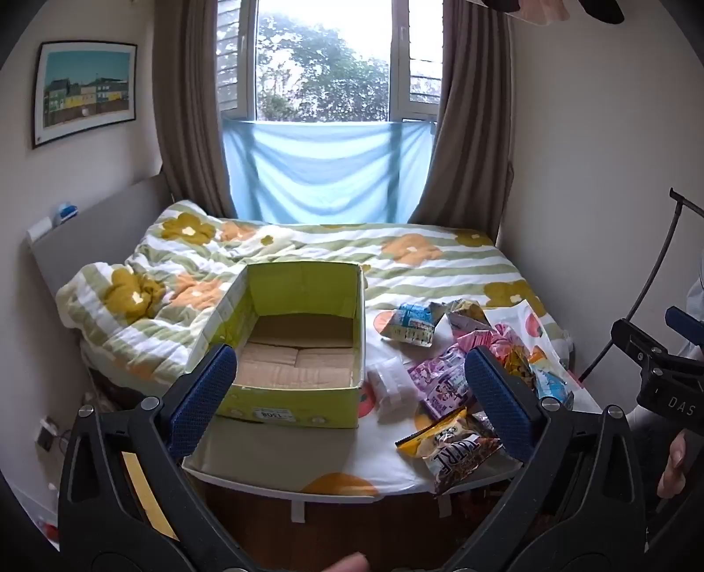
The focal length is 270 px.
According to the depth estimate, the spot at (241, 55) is 4.8 ft from the camera.
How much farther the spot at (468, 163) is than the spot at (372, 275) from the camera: 1.0 ft.
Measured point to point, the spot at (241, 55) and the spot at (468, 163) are 6.3 ft apart.
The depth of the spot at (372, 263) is 4.6 ft.
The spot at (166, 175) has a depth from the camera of 5.3 ft.
